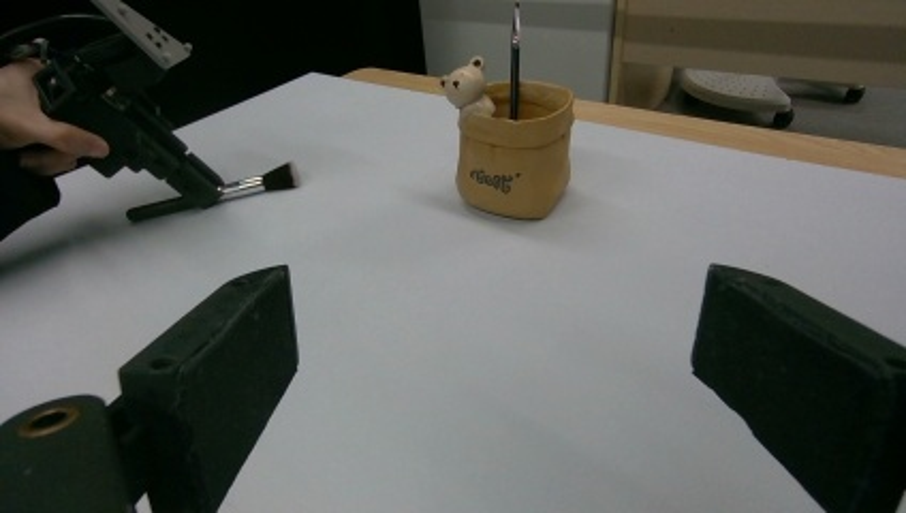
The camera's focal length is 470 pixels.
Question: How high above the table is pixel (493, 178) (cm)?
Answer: Its height is 3.5 cm.

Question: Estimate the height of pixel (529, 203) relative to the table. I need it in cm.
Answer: Its height is 1.8 cm.

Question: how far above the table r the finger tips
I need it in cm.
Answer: The drop is 12.0 cm.

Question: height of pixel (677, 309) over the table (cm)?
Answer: Its height is 0.0 cm.

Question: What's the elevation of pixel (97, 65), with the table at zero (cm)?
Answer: Its height is 12.7 cm.

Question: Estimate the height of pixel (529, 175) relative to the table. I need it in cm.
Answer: It's 3.9 cm up.

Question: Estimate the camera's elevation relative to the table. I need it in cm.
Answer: It's 19.6 cm up.

